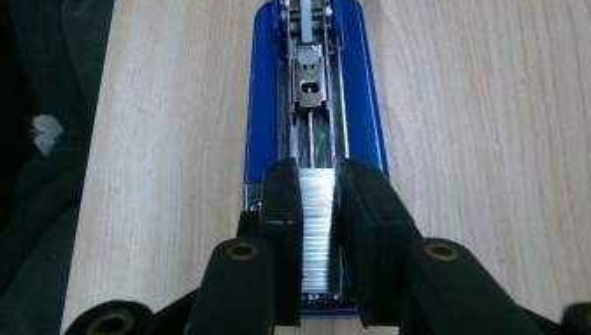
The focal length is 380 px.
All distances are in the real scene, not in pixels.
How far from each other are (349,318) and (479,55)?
0.405ft

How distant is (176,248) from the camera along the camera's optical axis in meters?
0.157

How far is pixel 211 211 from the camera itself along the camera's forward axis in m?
0.159

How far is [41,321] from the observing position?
223 mm

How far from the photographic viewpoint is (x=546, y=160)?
153mm

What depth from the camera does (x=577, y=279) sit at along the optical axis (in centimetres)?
14.1

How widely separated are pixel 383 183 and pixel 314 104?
53 mm

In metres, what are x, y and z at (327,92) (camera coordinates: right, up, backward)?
(0.011, 0.027, -0.136)

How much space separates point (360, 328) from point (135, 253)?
9.5 cm

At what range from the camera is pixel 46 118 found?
0.905 feet

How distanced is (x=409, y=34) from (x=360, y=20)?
2.5 cm

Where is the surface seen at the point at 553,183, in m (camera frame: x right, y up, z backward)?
(0.101, -0.006, -0.150)

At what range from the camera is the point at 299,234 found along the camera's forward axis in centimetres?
7.6

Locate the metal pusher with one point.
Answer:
[307, 79]

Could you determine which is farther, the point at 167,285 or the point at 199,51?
the point at 199,51

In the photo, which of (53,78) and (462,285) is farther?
(53,78)

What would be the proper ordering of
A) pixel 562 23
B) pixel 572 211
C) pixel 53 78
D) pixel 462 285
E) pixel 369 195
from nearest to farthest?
pixel 462 285
pixel 369 195
pixel 572 211
pixel 562 23
pixel 53 78

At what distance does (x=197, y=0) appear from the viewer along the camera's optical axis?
7.39 inches
